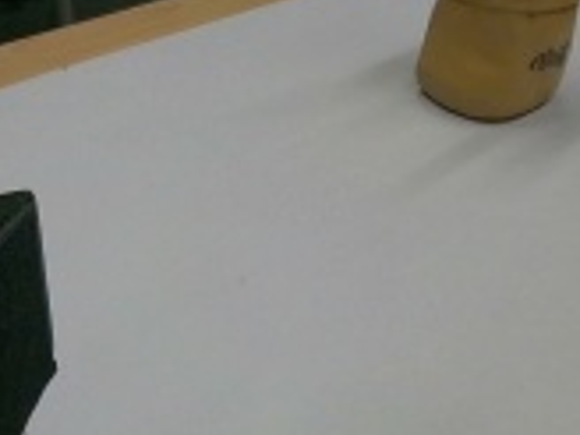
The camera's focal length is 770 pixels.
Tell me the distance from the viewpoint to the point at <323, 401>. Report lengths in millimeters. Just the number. 250
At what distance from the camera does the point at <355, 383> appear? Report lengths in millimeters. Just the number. 257
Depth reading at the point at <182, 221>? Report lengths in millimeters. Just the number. 330
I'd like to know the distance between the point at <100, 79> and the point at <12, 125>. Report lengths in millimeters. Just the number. 66
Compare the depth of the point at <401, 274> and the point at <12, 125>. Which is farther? point at <12, 125>
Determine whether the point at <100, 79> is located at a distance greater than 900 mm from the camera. No.
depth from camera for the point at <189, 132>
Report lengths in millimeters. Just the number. 392
